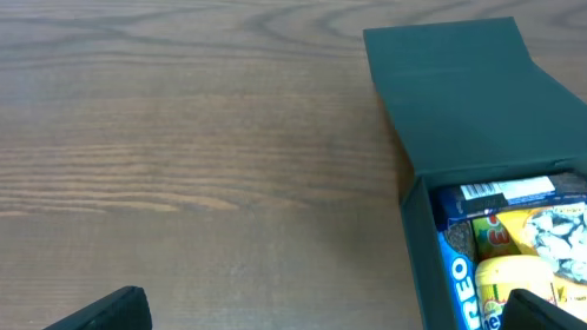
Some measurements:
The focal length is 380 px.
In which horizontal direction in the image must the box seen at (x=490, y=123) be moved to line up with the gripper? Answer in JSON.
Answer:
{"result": "left"}
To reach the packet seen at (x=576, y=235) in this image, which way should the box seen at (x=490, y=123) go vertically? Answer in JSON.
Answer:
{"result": "down"}
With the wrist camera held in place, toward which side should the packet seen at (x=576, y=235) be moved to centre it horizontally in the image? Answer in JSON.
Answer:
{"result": "left"}
